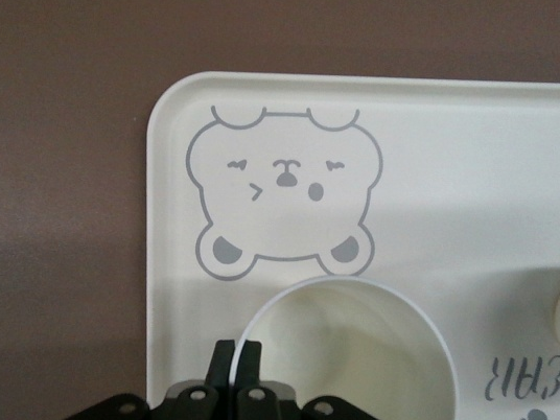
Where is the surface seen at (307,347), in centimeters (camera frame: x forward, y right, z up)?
(20.5, 1.4, -7.0)

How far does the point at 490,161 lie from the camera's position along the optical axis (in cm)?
22.9

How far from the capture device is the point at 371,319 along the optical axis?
192 mm

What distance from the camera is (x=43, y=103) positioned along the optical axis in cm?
20.4

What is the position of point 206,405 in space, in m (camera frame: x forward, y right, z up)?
(0.112, -0.021, -0.056)

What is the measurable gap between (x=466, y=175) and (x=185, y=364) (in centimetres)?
18.1

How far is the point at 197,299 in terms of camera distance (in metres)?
0.20

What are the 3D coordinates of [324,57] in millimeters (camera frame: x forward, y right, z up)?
(223, 24, 82)

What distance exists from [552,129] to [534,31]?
57 mm

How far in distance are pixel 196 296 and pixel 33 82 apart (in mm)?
138

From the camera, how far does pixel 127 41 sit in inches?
8.31

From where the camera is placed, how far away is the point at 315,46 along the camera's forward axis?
223 millimetres

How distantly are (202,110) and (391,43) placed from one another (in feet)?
0.36

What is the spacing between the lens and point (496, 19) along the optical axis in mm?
237

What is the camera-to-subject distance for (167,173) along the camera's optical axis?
8.10 inches

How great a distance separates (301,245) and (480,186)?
4.12 inches

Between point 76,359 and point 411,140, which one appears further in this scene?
point 411,140

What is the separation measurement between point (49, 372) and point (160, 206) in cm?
10.2

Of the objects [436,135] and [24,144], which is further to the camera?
[436,135]

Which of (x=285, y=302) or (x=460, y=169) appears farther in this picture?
(x=460, y=169)

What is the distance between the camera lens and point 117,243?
0.20 meters
